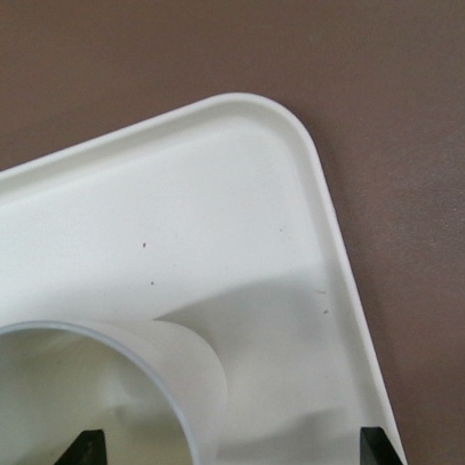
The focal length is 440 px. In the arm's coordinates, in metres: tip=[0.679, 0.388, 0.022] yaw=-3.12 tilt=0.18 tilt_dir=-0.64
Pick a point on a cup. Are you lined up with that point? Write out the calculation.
Cup: at (34, 383)
Going straight down, the gripper lands at: (233, 436)
Error right in the image: about -0.065 m
Error up in the image: about 0.024 m
Image right, in the arm's axes = (cos(yaw), sin(yaw)) = (cos(-3.12), sin(-3.12)) = (-1.000, -0.022)
Image up, in the arm's axes = (-sin(yaw), cos(yaw)) = (0.022, -1.000)
Move = error right * image right + error up * image up = -0.065 * (-1.000, -0.022) + 0.024 * (0.022, -1.000) = (0.066, -0.023) m
Goal = tip + move = (0.679, 0.388) + (0.066, -0.023) = (0.745, 0.365) m
Length of the move = sqrt(0.066^2 + (-0.023)^2) = 0.070 m
Lined up (within 0.02 m)? 0.070 >= 0.02, so no
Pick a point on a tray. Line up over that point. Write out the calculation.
Tray: at (189, 217)
Going straight down, the gripper lands at: (233, 436)
Error right in the image: about -0.022 m
Error up in the image: about 0.084 m
Image right, in the arm's axes = (cos(yaw), sin(yaw)) = (cos(-3.12), sin(-3.12)) = (-1.000, -0.022)
Image up, in the arm's axes = (-sin(yaw), cos(yaw)) = (0.022, -1.000)
Move = error right * image right + error up * image up = -0.022 * (-1.000, -0.022) + 0.084 * (0.022, -1.000) = (0.024, -0.084) m
Goal = tip + move = (0.679, 0.388) + (0.024, -0.084) = (0.703, 0.304) m
Length of the move = sqrt(0.024^2 + (-0.084)^2) = 0.087 m
Already lined up (within 0.02 m)? 0.087 >= 0.02, so no
